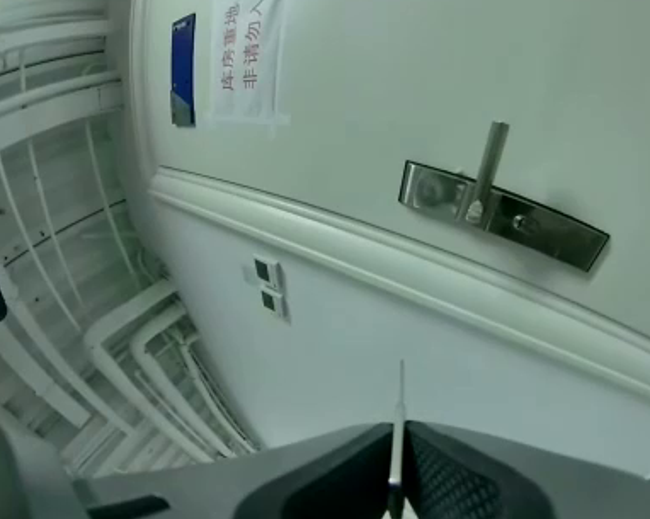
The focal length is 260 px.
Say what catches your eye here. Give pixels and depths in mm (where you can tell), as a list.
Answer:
- lock plate [504, 213]: 308 mm
- key [397, 436]

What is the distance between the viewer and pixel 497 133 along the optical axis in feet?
0.77

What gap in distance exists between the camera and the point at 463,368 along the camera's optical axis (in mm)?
476

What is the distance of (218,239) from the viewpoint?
811 mm

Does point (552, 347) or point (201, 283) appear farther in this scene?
point (201, 283)

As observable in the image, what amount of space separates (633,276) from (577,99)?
27.6 centimetres

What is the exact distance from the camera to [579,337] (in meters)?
0.28

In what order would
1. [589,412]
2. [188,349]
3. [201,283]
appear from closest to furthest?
[589,412] < [201,283] < [188,349]

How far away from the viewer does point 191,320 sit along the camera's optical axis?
1417 millimetres

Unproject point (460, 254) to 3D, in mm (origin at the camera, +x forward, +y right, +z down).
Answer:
(386, 220, -13)

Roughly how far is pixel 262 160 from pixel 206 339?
1.18m

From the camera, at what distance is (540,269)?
308mm

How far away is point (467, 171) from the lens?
0.33 m

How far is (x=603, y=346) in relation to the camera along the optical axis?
25.7cm

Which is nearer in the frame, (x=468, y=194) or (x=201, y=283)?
(x=468, y=194)

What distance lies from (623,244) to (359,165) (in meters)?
0.43

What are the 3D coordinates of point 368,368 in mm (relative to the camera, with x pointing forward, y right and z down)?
(675, 112, 305)

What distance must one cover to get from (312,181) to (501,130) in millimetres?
347
